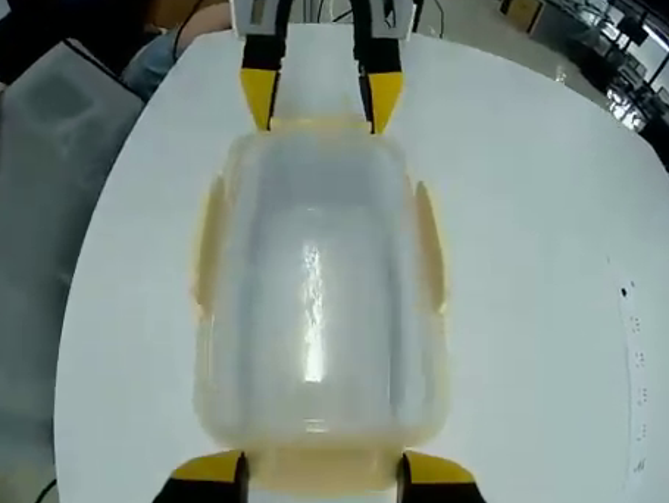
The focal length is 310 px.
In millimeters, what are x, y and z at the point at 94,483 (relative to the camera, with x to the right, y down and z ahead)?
(-190, 171, 135)

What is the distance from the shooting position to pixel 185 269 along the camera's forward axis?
0.223 metres

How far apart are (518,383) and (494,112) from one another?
0.343 m

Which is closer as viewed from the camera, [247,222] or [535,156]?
[247,222]

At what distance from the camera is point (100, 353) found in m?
0.186

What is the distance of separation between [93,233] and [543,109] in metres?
0.638

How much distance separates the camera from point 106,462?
0.146 m

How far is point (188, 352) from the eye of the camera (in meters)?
0.194

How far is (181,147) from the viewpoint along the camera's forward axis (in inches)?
11.24

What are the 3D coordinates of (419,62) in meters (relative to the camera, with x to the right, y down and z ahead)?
(0.130, -0.294, 0.398)

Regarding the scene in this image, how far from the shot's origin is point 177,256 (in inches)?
8.97

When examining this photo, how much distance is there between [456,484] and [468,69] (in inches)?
21.16

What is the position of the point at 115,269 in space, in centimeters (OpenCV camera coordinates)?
(-18.8, 0.8, 21.9)

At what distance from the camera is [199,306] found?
8.27 inches

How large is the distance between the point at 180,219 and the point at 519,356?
1.001 feet

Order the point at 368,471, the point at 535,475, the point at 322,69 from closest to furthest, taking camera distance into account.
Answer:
the point at 368,471, the point at 535,475, the point at 322,69

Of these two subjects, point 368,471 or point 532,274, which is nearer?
point 368,471

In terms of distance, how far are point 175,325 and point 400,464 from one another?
0.182 metres

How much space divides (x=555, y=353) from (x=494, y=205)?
14.9 centimetres

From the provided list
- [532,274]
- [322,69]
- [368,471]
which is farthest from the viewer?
[322,69]

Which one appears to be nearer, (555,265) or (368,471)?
(368,471)

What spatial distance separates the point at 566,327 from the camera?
0.727 ft

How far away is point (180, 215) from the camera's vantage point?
24.6 cm
